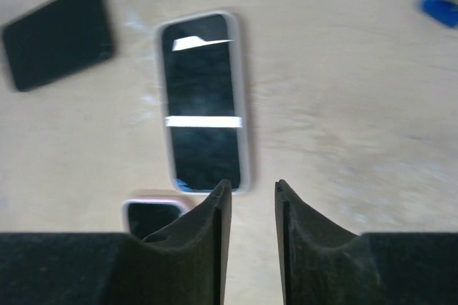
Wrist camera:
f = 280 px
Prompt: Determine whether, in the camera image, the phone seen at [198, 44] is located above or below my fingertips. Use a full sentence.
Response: In the camera image, the phone seen at [198, 44] is above the fingertips.

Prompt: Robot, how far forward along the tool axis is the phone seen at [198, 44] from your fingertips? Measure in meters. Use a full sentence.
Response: To be level with the phone seen at [198, 44], the gripper must still advance 0.137 m.

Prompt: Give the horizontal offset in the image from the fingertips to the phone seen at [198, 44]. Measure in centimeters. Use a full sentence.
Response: With respect to the gripper tips, the lateral displacement of the phone seen at [198, 44] is 4.7 cm to the left.

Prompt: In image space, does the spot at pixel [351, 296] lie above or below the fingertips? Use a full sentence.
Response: In the shot, the spot at pixel [351, 296] is below the fingertips.

